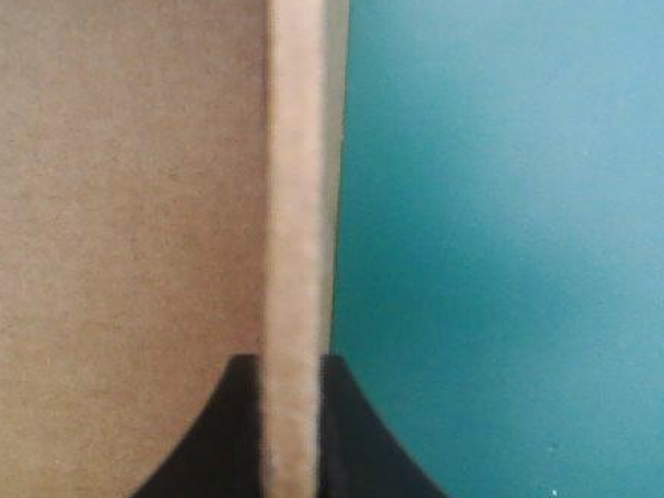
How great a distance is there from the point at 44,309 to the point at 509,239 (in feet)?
0.361

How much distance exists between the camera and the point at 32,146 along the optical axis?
169 millimetres

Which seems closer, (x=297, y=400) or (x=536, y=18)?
(x=297, y=400)

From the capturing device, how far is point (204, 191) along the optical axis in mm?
169

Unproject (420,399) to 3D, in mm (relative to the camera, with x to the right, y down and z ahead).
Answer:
(21, 35, 178)

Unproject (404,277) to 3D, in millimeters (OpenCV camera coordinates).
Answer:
(17, 7, 174)

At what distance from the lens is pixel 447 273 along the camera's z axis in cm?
17.3

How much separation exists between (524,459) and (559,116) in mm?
79

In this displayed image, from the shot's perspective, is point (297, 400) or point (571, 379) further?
point (571, 379)

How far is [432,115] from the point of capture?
0.168 metres

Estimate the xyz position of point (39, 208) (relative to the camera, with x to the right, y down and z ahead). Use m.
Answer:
(-0.069, -0.010, 0.172)

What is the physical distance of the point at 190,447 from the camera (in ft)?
0.292

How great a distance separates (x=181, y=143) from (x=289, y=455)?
0.100 m

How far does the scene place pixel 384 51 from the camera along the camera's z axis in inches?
6.54

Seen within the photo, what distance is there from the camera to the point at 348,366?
17.9cm

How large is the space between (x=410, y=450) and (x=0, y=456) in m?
0.100

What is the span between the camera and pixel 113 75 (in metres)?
0.165

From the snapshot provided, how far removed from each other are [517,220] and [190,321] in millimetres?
78

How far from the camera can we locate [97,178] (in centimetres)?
17.0

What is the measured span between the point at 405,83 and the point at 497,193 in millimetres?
32
